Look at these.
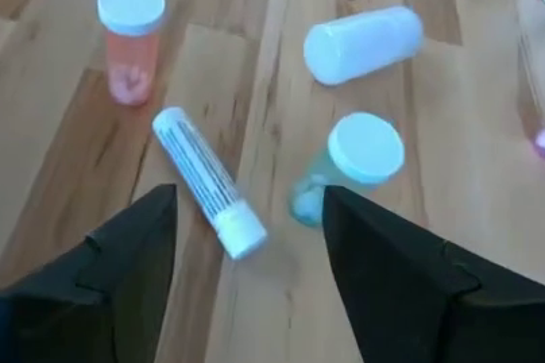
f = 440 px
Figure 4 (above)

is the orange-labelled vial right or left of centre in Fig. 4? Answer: Left
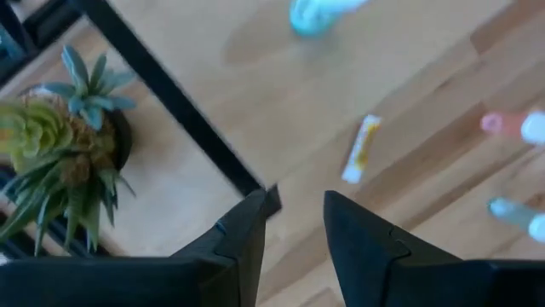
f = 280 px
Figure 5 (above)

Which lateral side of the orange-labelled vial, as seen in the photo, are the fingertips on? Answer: Left
